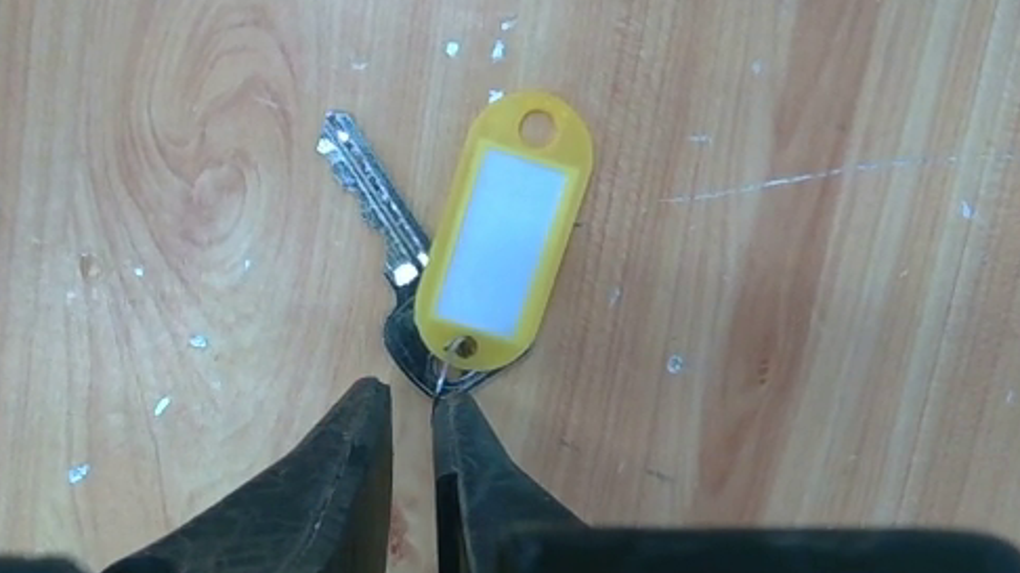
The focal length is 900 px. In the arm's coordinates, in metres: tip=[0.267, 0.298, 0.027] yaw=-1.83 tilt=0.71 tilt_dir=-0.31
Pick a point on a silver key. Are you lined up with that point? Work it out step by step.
Silver key: at (347, 150)
Where the gripper would land if lowered vertically: (411, 385)
Offset right in the image ≈ -0.010 m
Offset up in the image ≈ 0.043 m
Image right, in the arm's axes = (cos(yaw), sin(yaw)) = (cos(-1.83), sin(-1.83)) = (-0.256, -0.967)
Image up, in the arm's axes = (-sin(yaw), cos(yaw)) = (0.967, -0.256)
Move = offset right * image right + offset up * image up = -0.010 * (-0.256, -0.967) + 0.043 * (0.967, -0.256) = (0.044, -0.001) m
Goal = tip + move = (0.267, 0.298) + (0.044, -0.001) = (0.311, 0.297) m
Length of the move = sqrt(0.044^2 + (-0.001)^2) = 0.044 m
Lined up (within 0.02 m)? 0.044 >= 0.02, so no
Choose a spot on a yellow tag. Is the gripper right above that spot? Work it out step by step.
Yellow tag: at (519, 177)
Where the gripper would land if lowered vertically: (411, 385)
Offset right in the image ≈ 0.019 m
Offset up in the image ≈ 0.037 m
Image right, in the arm's axes = (cos(yaw), sin(yaw)) = (cos(-1.83), sin(-1.83)) = (-0.256, -0.967)
Image up, in the arm's axes = (-sin(yaw), cos(yaw)) = (0.967, -0.256)
Move = offset right * image right + offset up * image up = 0.019 * (-0.256, -0.967) + 0.037 * (0.967, -0.256) = (0.031, -0.028) m
Goal = tip + move = (0.267, 0.298) + (0.031, -0.028) = (0.298, 0.270) m
Length of the move = sqrt(0.031^2 + (-0.028)^2) = 0.042 m
Lined up (within 0.02 m)? 0.042 >= 0.02, so no
